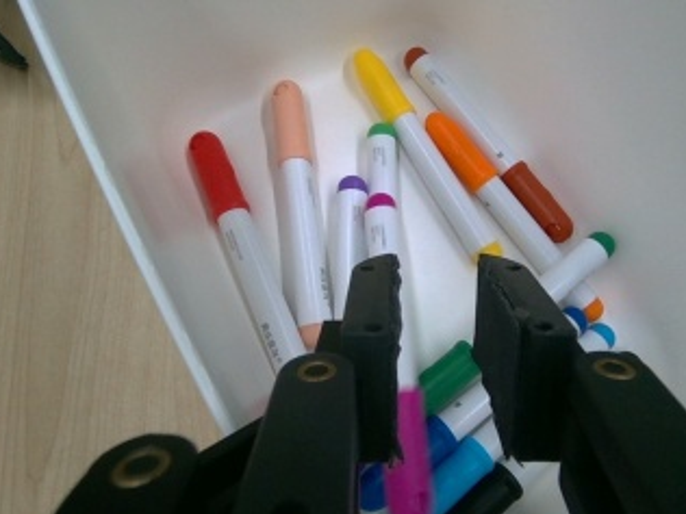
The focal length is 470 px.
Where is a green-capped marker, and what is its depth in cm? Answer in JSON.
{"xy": [448, 376], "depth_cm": 21.0}
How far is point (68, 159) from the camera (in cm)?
22.6
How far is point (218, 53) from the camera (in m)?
0.209
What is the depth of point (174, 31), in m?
0.187
